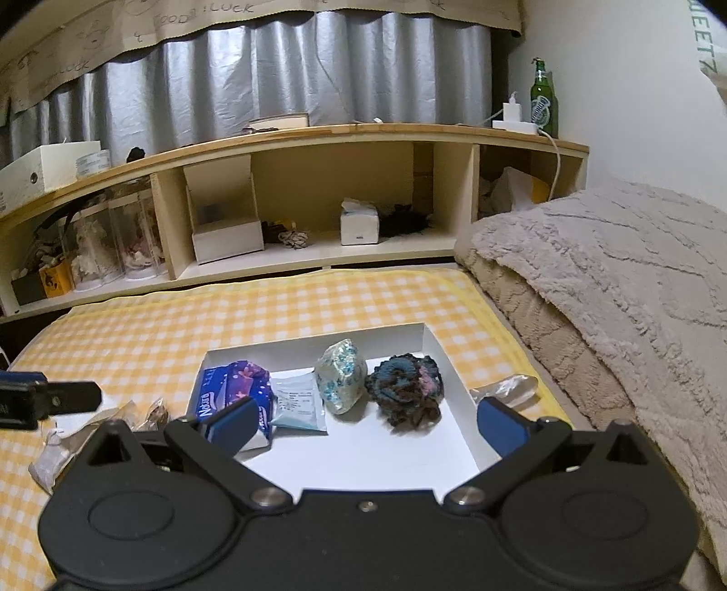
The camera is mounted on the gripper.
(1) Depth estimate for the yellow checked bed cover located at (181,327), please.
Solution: 55.4 cm
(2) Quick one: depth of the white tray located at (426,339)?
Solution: 47.0 cm
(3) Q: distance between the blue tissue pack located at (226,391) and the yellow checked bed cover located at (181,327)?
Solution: 27.1 cm
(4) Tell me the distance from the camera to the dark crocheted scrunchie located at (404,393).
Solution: 35.8 cm
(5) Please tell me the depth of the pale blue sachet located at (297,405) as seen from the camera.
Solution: 39.7 cm
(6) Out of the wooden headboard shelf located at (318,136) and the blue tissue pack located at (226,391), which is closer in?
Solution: The blue tissue pack
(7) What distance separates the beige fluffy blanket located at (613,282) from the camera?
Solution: 35.5 cm
